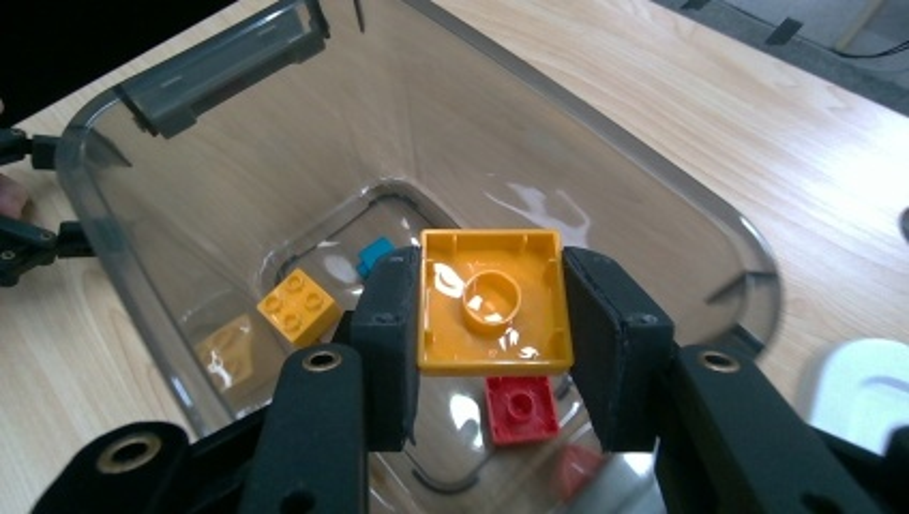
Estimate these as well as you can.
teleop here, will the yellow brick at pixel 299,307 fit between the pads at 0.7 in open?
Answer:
No.
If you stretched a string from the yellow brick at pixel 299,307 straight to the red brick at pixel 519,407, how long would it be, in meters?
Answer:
0.128 m
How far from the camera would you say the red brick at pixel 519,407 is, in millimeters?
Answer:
227 mm.
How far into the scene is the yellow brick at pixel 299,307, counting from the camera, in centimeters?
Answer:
About 25.3 cm from the camera.
